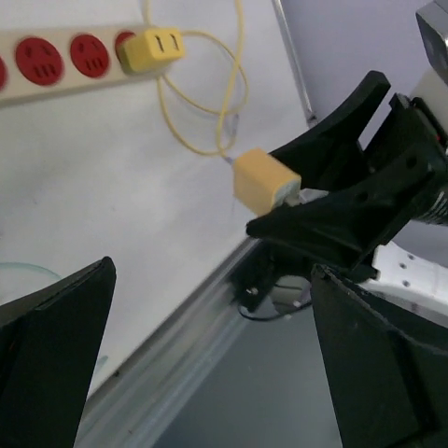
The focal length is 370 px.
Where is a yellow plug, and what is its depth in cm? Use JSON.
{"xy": [154, 49], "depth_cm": 30.3}
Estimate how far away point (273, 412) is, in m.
0.56
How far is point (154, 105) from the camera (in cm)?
39.7
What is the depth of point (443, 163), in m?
0.19
